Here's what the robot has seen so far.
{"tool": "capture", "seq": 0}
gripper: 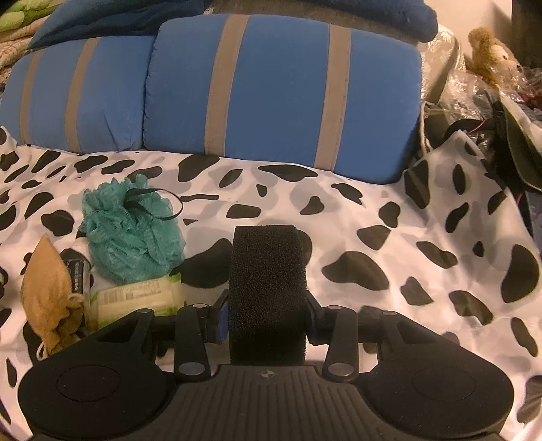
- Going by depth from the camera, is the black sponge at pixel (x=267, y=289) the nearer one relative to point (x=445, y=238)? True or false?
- true
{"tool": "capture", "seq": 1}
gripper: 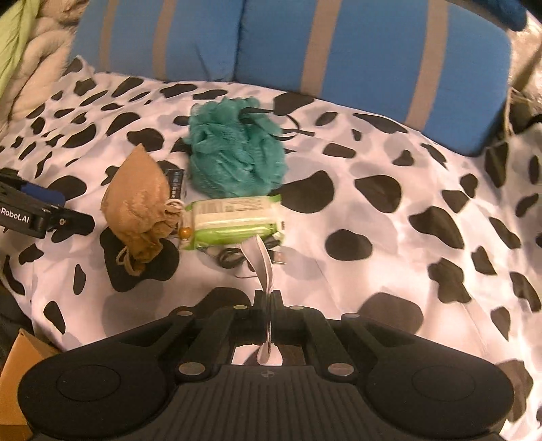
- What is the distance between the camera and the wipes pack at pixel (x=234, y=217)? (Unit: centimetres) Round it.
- approximately 25 centimeters
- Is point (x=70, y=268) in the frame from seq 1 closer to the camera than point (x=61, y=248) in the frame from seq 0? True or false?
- true
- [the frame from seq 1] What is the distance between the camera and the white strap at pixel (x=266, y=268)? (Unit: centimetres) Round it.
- approximately 13 centimeters
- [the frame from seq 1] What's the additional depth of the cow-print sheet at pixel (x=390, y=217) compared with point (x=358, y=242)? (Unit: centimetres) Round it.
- approximately 4 centimeters
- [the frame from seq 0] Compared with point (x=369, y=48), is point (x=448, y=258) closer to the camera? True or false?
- true
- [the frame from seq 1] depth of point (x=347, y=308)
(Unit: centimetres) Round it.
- approximately 21 centimeters
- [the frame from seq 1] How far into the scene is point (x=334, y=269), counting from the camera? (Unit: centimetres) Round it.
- approximately 24 centimeters
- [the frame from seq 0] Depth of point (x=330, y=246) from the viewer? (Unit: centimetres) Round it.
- approximately 32 centimeters
